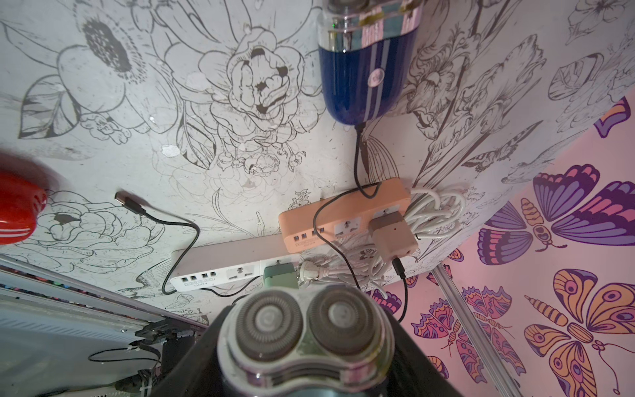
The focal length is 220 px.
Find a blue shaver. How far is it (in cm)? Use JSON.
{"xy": [367, 30], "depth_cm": 11.1}
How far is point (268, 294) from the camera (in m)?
0.07
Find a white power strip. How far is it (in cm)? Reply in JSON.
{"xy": [234, 261], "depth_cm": 27.2}
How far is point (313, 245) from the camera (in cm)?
28.7
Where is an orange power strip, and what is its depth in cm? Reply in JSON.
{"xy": [345, 218], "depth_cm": 25.8}
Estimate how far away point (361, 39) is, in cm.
11.3
